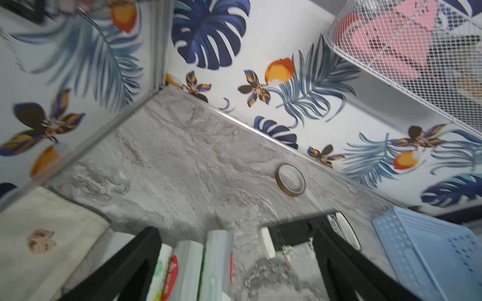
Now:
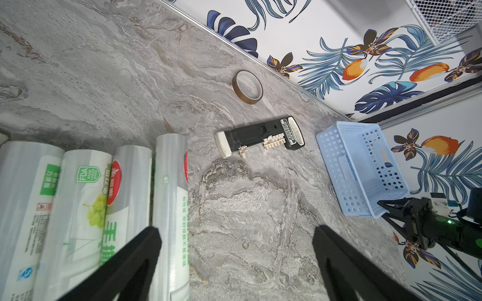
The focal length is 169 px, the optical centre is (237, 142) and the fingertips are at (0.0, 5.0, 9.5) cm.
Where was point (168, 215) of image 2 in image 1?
out of view
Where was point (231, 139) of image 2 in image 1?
[275, 237]
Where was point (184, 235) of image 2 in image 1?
out of view
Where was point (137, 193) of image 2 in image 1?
[187, 292]
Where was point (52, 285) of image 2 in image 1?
out of view
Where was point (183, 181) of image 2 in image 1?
[228, 285]
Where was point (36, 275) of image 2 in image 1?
out of view
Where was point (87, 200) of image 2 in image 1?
[149, 295]
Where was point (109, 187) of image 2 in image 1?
[166, 282]
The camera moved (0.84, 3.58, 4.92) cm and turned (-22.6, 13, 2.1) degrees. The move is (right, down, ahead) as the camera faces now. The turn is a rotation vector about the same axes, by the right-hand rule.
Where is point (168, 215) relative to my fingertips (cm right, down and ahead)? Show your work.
Same point in image 1: out of view, so can't triangulate
Depth ≈ 22.3 cm
Right of the camera ≈ -9.2 cm
Down from the camera ≈ 9.1 cm
Offset = (right, down, depth) - fingertips = (-9.2, 9.1, 22.3) - (0.0, 5.0, 9.5) = (-9.2, 4.1, 12.8) cm
Between the fingers? no
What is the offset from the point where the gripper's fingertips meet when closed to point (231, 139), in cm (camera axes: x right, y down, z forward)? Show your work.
Same point in image 1: (275, 237)
Lens distortion: small, but non-square pixels can throw off triangulation
Depth ≈ 35.5 cm
Right of the camera = (x - centre x) × depth / focal length = (231 - 237) × 35.5 / 169 = -1.3 cm
Down from the camera = (y - centre y) × depth / focal length = (139 - 142) × 35.5 / 169 = -0.6 cm
Offset = (right, down, depth) - fingertips = (-1.3, -0.6, 35.5) - (0.0, 5.0, 9.5) = (-1.3, -5.6, 26.0) cm
Between the fingers? no
